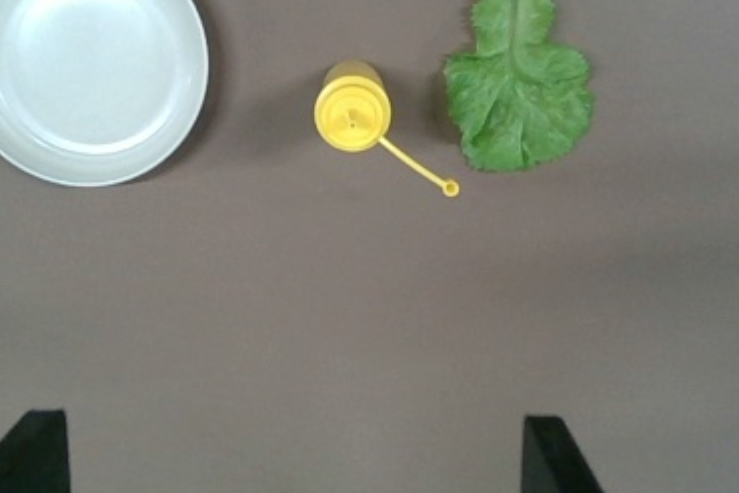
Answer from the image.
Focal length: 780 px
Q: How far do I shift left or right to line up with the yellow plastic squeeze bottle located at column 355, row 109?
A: Right: 1.5 cm.
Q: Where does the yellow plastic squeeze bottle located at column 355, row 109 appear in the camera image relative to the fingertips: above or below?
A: Above.
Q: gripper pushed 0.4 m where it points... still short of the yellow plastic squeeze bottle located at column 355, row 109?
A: No.
